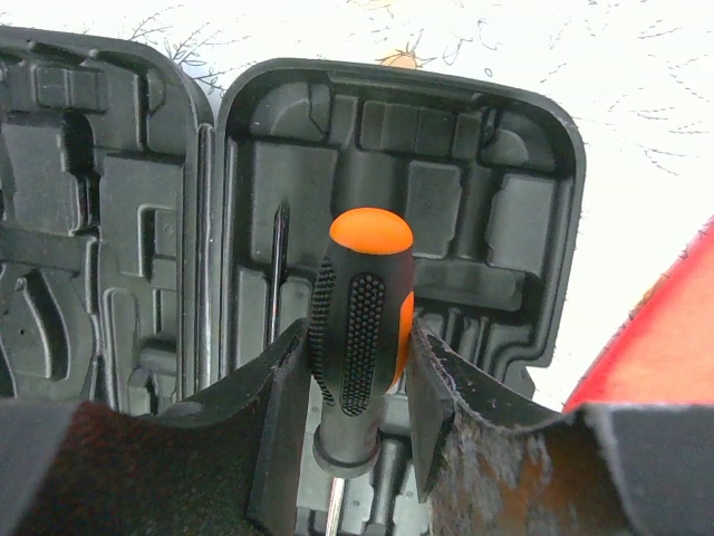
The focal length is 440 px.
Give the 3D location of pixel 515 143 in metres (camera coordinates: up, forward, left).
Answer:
(0.051, 0.172, -0.061)

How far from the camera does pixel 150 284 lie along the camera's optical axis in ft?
0.675

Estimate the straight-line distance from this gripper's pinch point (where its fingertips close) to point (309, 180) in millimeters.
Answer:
71

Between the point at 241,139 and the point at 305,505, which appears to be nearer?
the point at 241,139

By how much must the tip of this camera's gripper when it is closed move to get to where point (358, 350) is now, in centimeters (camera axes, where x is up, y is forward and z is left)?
(-0.4, -2.3, 0.0)

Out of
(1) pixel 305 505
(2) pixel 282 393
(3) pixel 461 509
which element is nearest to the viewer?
(3) pixel 461 509

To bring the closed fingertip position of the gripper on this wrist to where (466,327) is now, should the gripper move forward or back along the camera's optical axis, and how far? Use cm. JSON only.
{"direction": "forward", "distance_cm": 3.9}

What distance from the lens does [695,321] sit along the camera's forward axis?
0.187m

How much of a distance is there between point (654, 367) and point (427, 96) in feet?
0.508

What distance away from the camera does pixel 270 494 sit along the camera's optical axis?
80 mm

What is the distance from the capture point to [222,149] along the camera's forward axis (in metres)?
0.173

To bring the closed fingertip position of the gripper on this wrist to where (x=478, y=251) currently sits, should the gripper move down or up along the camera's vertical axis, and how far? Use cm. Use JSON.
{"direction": "up", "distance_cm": 2.7}

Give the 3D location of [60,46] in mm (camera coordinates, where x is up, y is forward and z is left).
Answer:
(88, 167, 116)

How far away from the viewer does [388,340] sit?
0.126 metres

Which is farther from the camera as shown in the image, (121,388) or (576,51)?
(121,388)

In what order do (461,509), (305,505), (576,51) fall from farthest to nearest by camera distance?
1. (305,505)
2. (576,51)
3. (461,509)

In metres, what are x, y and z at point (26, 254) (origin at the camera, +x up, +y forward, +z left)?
(0.009, 0.213, 0.165)

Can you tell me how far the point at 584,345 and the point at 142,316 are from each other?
21.6cm

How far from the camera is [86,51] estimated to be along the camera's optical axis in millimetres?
168

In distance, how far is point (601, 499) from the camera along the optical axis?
34 millimetres

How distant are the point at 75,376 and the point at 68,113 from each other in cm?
13.3

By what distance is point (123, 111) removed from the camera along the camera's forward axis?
7.50 inches

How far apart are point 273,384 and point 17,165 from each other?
183 mm

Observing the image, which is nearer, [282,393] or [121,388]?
[282,393]

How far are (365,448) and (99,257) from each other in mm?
153

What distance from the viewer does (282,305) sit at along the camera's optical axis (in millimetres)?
196

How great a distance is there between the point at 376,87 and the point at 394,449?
160 mm
